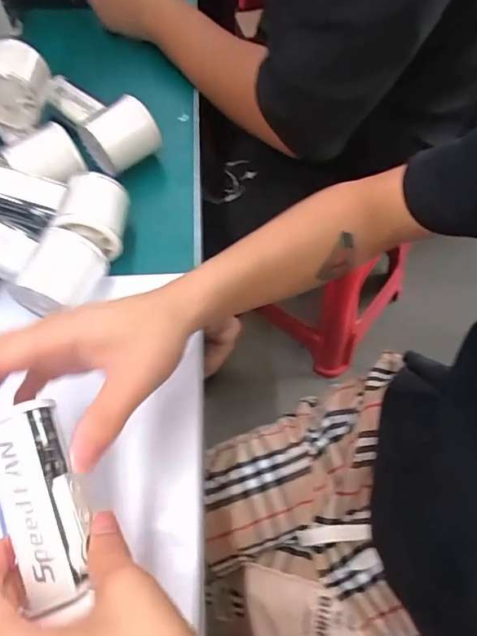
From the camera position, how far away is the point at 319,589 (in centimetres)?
41.9

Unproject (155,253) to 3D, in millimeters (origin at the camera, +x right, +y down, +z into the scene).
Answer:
(-77, -60, 427)

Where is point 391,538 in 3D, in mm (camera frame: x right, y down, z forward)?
(142, 204, 419)

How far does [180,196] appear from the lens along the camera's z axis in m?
0.46

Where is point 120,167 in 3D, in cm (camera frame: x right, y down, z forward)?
(-11.7, -14.8, 45.5)

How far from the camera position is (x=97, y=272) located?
1.196 ft

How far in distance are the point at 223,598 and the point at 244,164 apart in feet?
1.86

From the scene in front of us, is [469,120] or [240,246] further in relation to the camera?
[469,120]

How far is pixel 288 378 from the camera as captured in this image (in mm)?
1173

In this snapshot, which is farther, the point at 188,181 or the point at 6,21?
the point at 6,21

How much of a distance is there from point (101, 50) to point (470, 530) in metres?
0.66

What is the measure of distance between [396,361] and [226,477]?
21.9 cm

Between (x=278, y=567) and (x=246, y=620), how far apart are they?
6.9cm

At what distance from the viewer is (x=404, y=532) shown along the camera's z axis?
39.1 centimetres

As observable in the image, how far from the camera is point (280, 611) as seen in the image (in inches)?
17.08

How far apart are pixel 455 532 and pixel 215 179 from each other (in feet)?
1.91

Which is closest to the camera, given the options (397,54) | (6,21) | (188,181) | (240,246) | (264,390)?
(240,246)

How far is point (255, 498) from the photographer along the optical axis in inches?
16.66

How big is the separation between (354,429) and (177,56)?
1.473 ft

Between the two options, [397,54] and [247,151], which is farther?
[247,151]

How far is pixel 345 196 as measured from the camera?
375mm

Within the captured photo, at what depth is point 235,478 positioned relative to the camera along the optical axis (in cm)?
43.0

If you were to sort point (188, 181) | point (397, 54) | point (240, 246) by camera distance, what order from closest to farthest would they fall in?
point (240, 246) < point (397, 54) < point (188, 181)
